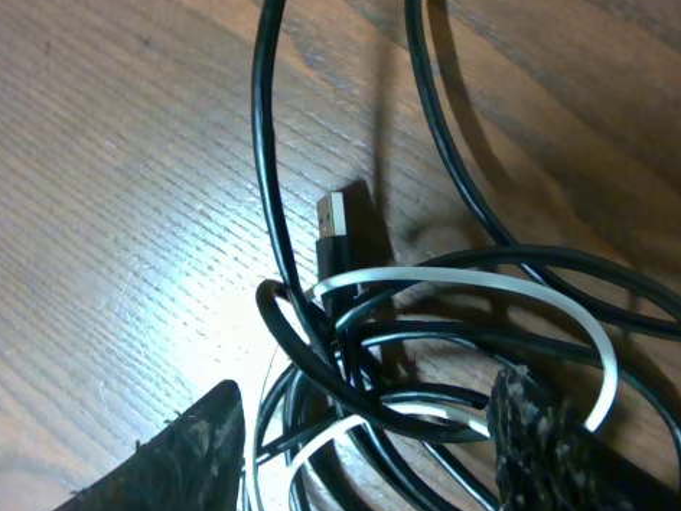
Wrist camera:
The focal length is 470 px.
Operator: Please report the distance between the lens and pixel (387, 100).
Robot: 5.2 inches
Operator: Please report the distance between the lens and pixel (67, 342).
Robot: 7.2 inches
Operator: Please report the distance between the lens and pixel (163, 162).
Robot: 6.2 inches
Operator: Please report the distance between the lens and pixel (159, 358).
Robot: 6.8 inches
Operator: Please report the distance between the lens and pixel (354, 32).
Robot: 5.2 inches
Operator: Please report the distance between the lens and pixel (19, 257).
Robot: 7.1 inches
